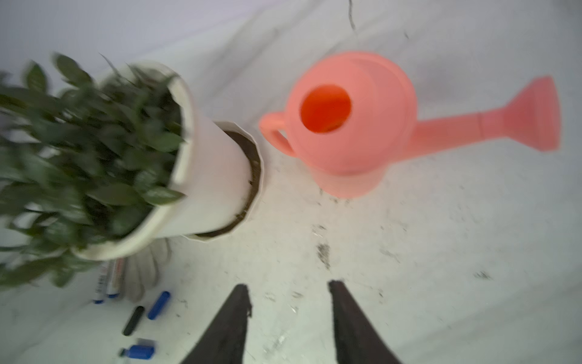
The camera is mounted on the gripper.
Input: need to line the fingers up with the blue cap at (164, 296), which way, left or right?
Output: The answer is left.
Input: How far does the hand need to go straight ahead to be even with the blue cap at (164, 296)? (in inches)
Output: Approx. 5in.
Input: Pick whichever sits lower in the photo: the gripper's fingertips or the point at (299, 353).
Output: The point at (299, 353) is lower in the photo.
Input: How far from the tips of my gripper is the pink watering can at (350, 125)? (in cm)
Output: Distance is 11cm.
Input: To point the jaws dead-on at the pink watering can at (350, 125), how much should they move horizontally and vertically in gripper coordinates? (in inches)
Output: Shift 2in right and 2in up.
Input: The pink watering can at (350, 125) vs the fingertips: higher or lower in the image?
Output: In the image, the pink watering can at (350, 125) appears higher than the fingertips.
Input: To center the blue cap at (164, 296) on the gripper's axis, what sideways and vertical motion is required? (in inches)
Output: It's 7in left and 7in down.
